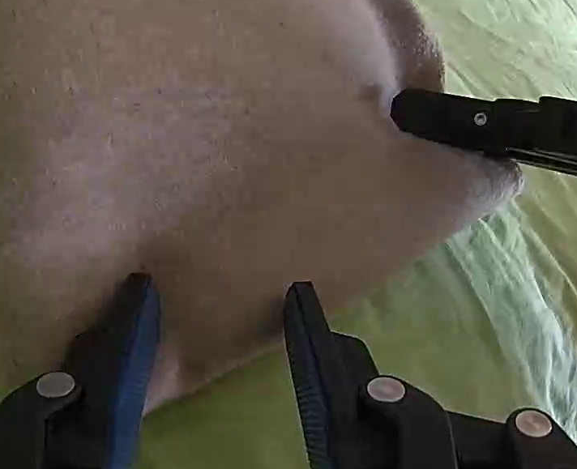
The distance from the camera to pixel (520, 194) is 30 cm.
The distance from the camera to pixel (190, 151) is 13 cm.
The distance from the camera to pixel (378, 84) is 20 cm.
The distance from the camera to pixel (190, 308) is 13 cm.
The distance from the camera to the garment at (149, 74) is 12 cm.
